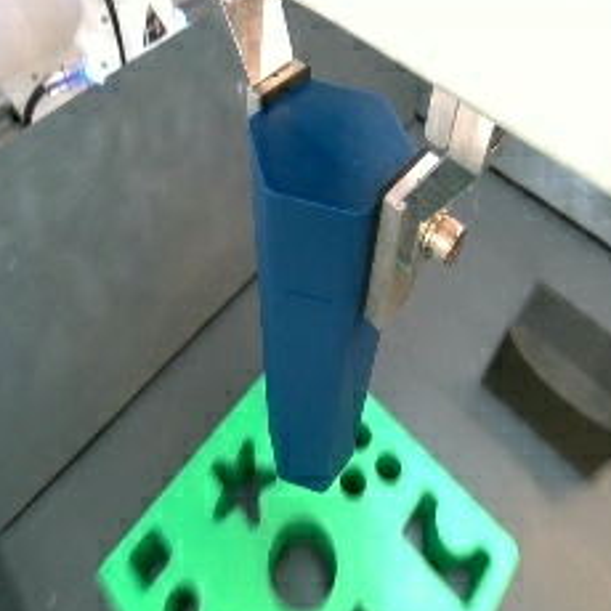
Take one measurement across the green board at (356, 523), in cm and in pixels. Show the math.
Real size ~ 29.0 cm
Endpoints: (136, 523), (498, 523)
Size in pixels = 498 - 136 = 362 px
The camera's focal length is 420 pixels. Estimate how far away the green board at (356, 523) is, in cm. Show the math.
Distance from the camera = focal length * real size / size in pixels = 420 * 29.0 / 362 = 33.6 cm
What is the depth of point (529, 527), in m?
0.376
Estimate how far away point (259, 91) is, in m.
0.137
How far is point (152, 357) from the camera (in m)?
0.441
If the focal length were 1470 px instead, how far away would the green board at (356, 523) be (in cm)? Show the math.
Distance from the camera = focal length * real size / size in pixels = 1470 * 29.0 / 362 = 117.8 cm
